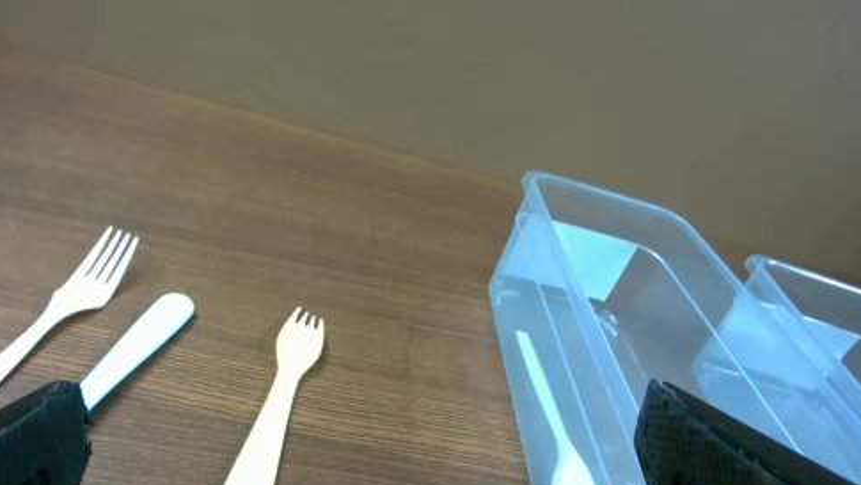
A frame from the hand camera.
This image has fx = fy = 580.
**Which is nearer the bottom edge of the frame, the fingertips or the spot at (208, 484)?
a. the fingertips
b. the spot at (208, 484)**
b

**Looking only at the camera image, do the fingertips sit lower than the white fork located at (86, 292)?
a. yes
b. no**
a

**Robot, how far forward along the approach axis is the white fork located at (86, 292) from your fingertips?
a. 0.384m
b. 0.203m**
b

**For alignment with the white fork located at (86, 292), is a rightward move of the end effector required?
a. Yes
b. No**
b

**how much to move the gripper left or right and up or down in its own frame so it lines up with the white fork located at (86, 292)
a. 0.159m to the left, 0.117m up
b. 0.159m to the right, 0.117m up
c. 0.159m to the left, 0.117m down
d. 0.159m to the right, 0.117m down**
c

